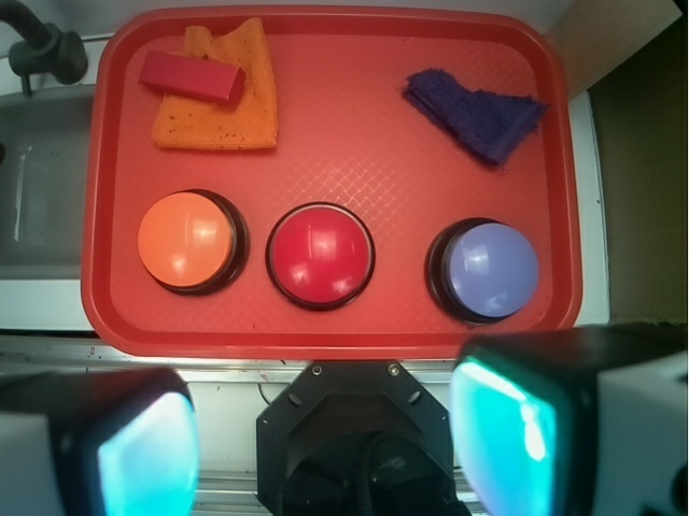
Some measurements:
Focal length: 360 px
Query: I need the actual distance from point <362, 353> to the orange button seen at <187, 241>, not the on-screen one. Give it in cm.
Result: Around 15.3 centimeters
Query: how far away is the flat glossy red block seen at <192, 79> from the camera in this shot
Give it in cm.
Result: Around 27.6 centimeters
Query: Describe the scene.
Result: A red tray holds three round buttons in orange, red and light purple, along with an orange cloth, a dark purple-blue cloth and a red block. Part of a grey sink and a dark tap are visible on the left. Black gripper parts with glowing blue-green fingertips are at the bottom.
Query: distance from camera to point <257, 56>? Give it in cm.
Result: Around 28.6 centimeters
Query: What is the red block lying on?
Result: The red block is lying on the orange cloth.
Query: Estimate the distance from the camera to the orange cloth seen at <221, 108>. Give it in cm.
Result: Around 28.5 centimeters
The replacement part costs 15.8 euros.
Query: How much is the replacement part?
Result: The replacement part costs 15.8 euros.
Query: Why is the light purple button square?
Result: It isn't square; it's round.
